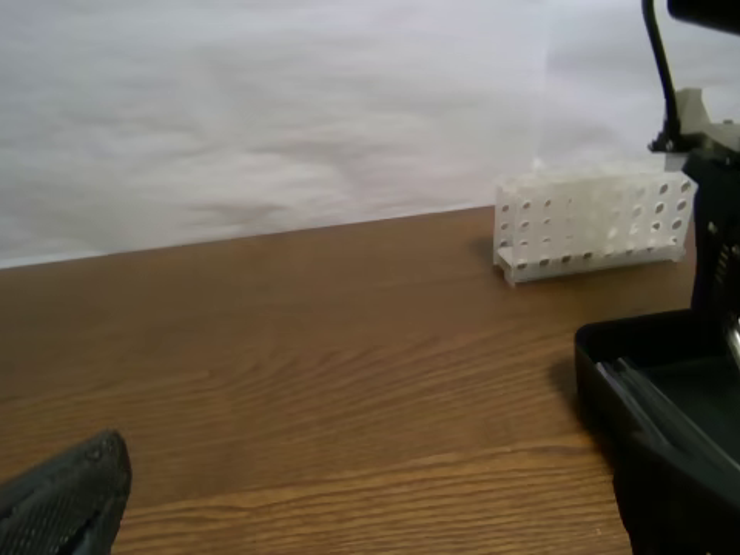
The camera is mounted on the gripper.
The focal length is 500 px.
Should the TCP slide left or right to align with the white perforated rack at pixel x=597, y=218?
Right for the white perforated rack at pixel x=597, y=218.
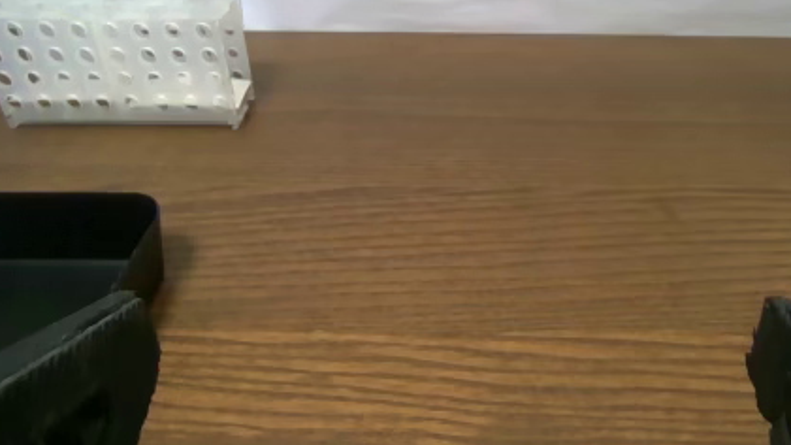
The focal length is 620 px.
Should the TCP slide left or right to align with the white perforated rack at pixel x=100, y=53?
Left for the white perforated rack at pixel x=100, y=53.
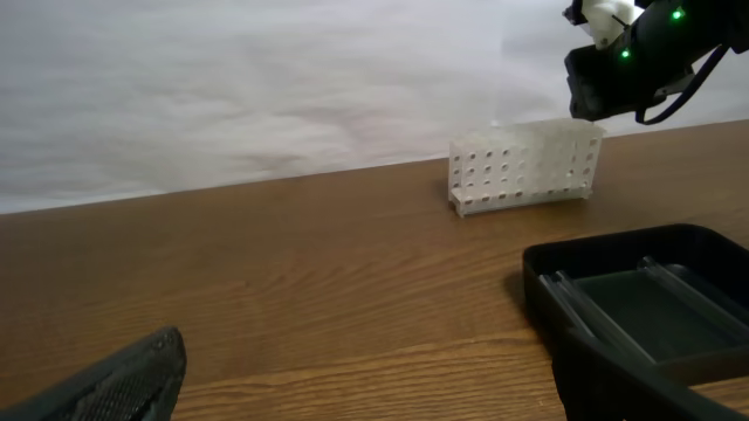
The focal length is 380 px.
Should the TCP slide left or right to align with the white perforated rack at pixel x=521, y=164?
Right for the white perforated rack at pixel x=521, y=164.
